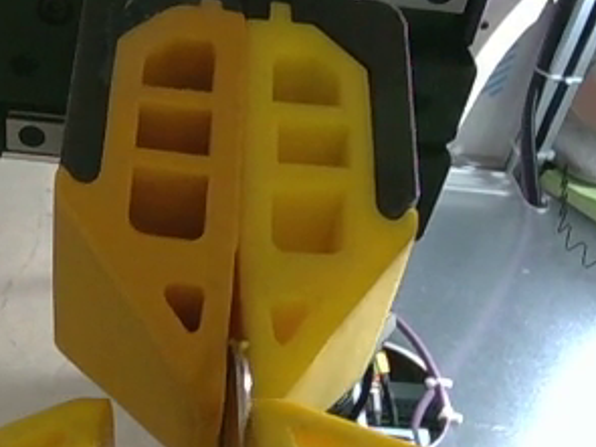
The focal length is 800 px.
the spot at pixel column 249, row 265 camera depth:
10.4 cm
distance from camera to the spot at pixel column 558, row 112:
80.4 cm
the spot at pixel column 493, row 391 camera depth:
62.8 cm
